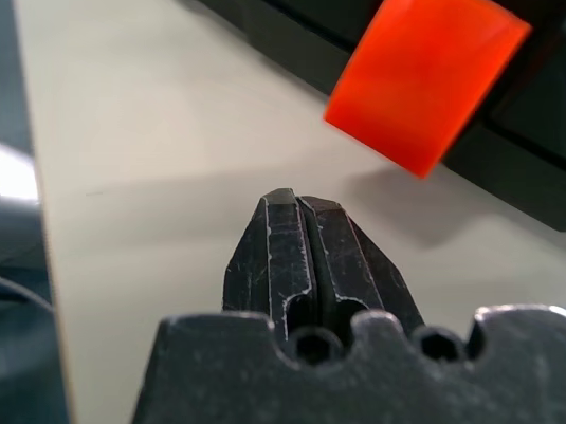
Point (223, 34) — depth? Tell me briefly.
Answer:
Estimated at 15.7 cm.
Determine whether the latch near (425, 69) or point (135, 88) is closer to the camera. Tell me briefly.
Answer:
That would be the latch near (425, 69).
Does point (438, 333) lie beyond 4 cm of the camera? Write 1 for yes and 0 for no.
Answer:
1
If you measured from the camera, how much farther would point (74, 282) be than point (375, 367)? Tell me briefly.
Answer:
7.4 cm.
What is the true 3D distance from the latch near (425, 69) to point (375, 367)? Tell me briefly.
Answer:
I'd say 6.8 cm.
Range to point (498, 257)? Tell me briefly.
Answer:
Point (498, 257) sits about 12.4 cm away.
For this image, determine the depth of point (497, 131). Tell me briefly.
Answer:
Its depth is about 11.2 cm.
